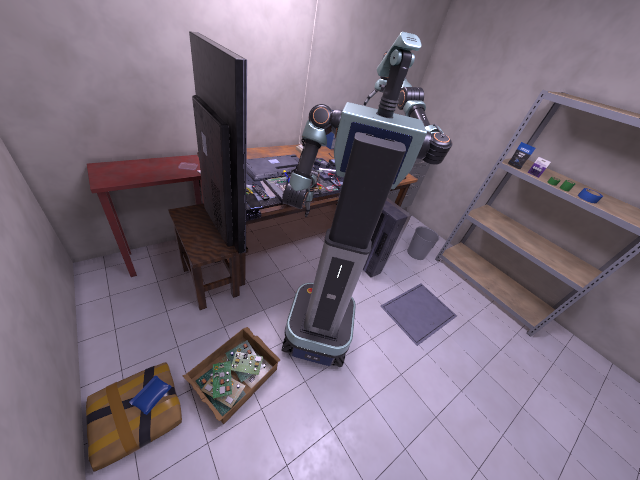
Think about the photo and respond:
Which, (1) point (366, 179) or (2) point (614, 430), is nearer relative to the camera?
(1) point (366, 179)

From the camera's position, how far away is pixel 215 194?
1519 millimetres

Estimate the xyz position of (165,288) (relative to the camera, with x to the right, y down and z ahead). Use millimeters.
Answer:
(-1131, 355, 1964)

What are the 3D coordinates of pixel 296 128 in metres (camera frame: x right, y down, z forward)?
(-0.206, -0.980, 2.357)

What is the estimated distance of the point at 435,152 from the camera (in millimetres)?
1044

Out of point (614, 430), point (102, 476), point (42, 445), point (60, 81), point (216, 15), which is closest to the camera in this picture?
point (42, 445)

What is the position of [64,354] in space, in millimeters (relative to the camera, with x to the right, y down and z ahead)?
(-1288, 577, 1352)

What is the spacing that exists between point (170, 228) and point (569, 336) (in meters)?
3.543

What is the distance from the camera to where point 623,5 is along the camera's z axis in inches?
66.77

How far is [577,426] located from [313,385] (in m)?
1.739

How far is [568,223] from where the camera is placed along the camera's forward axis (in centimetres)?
218.3

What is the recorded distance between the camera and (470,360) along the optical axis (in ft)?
6.447

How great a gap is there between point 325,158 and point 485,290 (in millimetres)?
1877

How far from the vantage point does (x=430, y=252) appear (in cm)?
288.0

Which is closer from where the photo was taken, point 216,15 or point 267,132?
point 216,15

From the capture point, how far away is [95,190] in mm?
1500

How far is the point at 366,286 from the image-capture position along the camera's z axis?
2337mm

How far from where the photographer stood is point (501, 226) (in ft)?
7.703

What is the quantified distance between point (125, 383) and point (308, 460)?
102.7 cm

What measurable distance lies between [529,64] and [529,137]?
0.555 meters

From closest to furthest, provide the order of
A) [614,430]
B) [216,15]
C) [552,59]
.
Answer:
1. [216,15]
2. [614,430]
3. [552,59]

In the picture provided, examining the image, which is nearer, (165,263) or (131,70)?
(131,70)

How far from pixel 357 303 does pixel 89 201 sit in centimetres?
204.4
